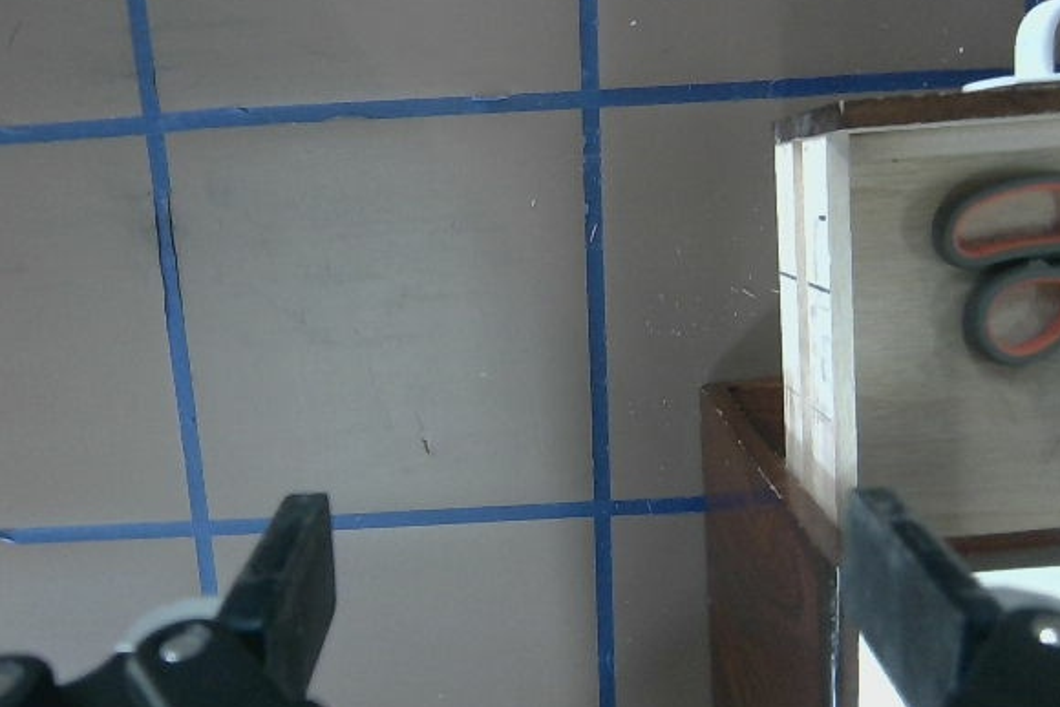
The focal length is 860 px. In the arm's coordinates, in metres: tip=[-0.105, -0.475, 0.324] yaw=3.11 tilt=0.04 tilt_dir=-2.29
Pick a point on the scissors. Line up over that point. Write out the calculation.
Scissors: pixel (1026, 229)
Spot straight below the gripper: (545, 260)
Error right in the picture ≈ 0.199 m
Error up in the picture ≈ 0.027 m
Picture right, in the arm's axes = (cos(yaw), sin(yaw)) = (cos(3.11), sin(3.11)) = (-1.000, 0.032)
Picture up, in the arm's axes = (-sin(yaw), cos(yaw)) = (-0.032, -1.000)
Move = error right × picture right + error up × picture up = 0.199 × (-1.000, 0.032) + 0.027 × (-0.032, -1.000) = (-0.200, -0.021) m
Goal = tip + move = (-0.105, -0.475) + (-0.200, -0.021) = (-0.305, -0.496) m
Length of the move = √((-0.200)² + (-0.021)²) = 0.201 m
Already lined up (within 0.02 m)? 0.201 ≥ 0.02, so no
